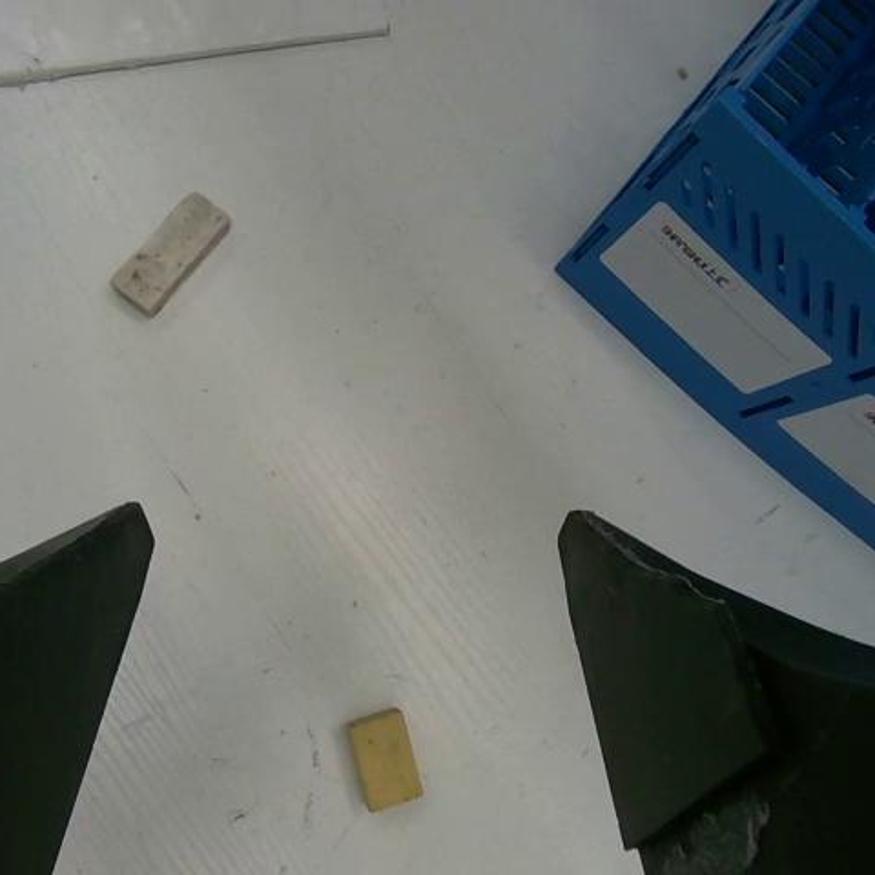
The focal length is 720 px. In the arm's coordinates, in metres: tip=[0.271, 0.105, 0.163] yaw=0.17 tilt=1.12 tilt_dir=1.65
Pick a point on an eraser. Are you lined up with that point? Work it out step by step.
Eraser: pixel (170, 254)
Where the gripper would land if lowered straight down: (300, 568)
Offset right in the image ≈ -0.060 m
Offset up in the image ≈ 0.126 m
Image right, in the arm's axes = (cos(yaw), sin(yaw)) = (cos(0.17), sin(0.17)) = (0.986, 0.169)
Image up, in the arm's axes = (-sin(yaw), cos(yaw)) = (-0.169, 0.986)
Move = offset right × image right + offset up × image up = -0.060 × (0.986, 0.169) + 0.126 × (-0.169, 0.986) = (-0.080, 0.114) m
New position = tip + move = (0.271, 0.105) + (-0.080, 0.114) = (0.191, 0.219) m
Length of the move = √((-0.080)² + 0.114²) = 0.139 m
Lined up (within 0.02 m)? 0.139 ≥ 0.02, so no
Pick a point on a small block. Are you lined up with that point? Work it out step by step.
Small block: pixel (383, 759)
Where the gripper would land if lowered straight down: (300, 568)
Offset right in the image ≈ 0.033 m
Offset up in the image ≈ -0.072 m
Image right, in the arm's axes = (cos(yaw), sin(yaw)) = (cos(0.17), sin(0.17)) = (0.986, 0.169)
Image up, in the arm's axes = (-sin(yaw), cos(yaw)) = (-0.169, 0.986)
Move = offset right × image right + offset up × image up = 0.033 × (0.986, 0.169) + (-0.072) × (-0.169, 0.986) = (0.045, -0.065) m
New position = tip + move = (0.271, 0.105) + (0.045, -0.065) = (0.316, 0.040) m
Length of the move = √(0.045² + (-0.065)²) = 0.079 m
Lined up (within 0.02 m)? 0.079 ≥ 0.02, so no
